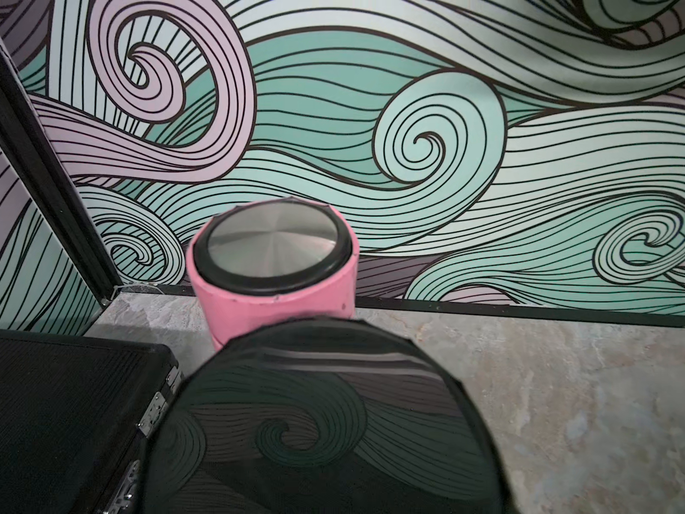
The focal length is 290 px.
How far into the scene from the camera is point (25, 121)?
0.291 metres

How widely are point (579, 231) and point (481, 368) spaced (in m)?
0.200

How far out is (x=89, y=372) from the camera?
23.1cm

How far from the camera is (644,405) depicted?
1.000 feet

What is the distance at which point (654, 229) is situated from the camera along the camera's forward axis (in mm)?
367

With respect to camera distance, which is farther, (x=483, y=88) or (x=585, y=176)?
(x=585, y=176)

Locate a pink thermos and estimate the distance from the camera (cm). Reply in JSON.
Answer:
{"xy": [275, 285], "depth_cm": 8.8}

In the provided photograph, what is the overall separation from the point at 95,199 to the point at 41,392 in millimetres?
235

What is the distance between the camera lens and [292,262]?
0.096m

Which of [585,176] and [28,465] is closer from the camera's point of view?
[28,465]

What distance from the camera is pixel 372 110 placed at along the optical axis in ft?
0.986

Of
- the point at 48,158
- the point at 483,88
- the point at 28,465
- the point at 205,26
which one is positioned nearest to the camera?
the point at 28,465

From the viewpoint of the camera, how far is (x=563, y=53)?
0.904ft

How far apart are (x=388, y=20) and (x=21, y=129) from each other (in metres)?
0.394

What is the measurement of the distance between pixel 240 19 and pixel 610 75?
1.111ft

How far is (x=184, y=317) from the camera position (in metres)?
0.364

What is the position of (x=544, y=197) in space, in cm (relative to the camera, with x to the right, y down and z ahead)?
(22.9, -6.3, 34.9)

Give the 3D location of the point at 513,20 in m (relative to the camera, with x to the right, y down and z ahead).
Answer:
(0.144, -0.189, 0.262)
